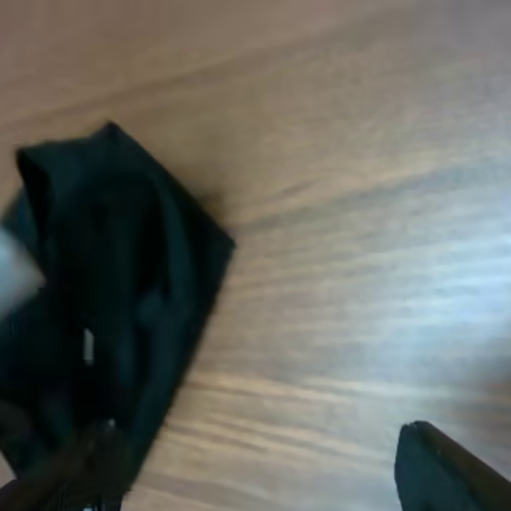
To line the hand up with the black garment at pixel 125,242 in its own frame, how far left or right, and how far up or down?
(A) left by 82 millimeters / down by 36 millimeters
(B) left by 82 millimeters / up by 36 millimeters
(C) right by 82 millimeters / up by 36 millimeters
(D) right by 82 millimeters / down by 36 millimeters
A
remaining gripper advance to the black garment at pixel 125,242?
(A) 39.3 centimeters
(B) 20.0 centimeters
B
